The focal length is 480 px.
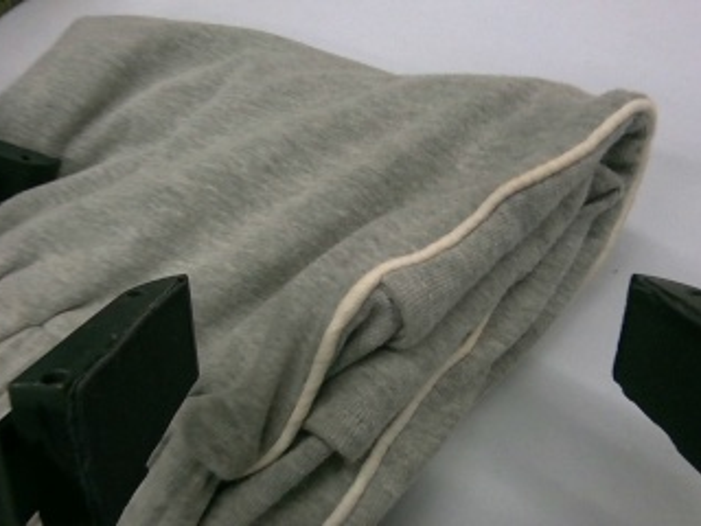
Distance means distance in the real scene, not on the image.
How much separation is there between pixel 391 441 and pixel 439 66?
151mm

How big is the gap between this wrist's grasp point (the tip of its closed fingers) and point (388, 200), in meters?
0.026

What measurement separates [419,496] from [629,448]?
0.175 feet

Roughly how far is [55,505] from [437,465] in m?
0.088

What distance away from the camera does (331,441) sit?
9.7 cm

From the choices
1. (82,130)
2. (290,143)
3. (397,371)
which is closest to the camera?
(397,371)

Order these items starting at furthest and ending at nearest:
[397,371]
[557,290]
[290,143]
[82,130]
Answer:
[82,130]
[290,143]
[557,290]
[397,371]

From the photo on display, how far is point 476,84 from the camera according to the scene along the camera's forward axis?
0.135m

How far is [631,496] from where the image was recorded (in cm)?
11.1

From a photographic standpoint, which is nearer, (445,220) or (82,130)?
(445,220)

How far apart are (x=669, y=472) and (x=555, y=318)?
1.72 inches

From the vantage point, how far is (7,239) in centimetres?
14.3

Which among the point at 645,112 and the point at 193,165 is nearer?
the point at 645,112

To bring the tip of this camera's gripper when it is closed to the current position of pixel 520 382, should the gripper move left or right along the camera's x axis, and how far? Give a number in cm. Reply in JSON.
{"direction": "right", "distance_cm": 3.5}

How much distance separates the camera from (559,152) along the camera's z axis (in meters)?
0.101

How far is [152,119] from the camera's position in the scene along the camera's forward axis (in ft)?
0.582

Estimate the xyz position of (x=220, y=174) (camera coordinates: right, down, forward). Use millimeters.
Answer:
(-38, -26, 141)

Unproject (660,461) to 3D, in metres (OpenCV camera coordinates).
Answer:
(0.075, 0.048, 0.113)

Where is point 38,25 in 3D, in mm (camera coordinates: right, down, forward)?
(-169, -129, 259)

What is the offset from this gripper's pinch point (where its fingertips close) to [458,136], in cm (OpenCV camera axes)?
(1.8, -4.0, 1.5)

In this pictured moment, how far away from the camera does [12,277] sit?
0.448 feet

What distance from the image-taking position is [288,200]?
0.133 m

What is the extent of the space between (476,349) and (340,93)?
0.317ft

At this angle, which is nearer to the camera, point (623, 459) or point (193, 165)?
point (623, 459)

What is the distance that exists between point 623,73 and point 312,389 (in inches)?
6.56

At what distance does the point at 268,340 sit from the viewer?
109 mm

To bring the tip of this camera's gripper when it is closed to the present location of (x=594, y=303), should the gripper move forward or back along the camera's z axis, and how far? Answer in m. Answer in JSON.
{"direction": "forward", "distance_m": 0.023}
